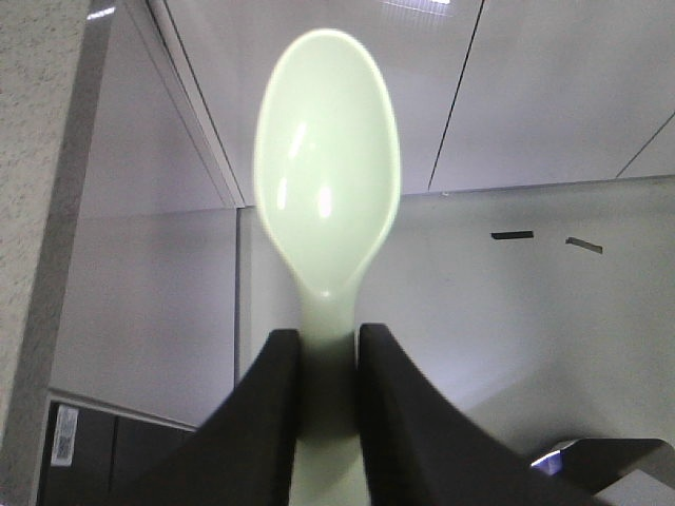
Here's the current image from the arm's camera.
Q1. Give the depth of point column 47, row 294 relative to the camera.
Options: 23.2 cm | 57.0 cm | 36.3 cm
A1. 36.3 cm

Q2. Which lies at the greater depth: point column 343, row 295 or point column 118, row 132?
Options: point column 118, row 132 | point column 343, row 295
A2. point column 118, row 132

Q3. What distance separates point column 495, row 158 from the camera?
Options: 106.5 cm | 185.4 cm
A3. 106.5 cm

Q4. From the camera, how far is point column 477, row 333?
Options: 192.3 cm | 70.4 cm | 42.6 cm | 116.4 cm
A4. 116.4 cm

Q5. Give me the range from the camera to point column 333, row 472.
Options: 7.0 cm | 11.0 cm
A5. 11.0 cm

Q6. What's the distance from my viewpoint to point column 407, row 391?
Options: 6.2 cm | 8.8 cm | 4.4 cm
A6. 8.8 cm

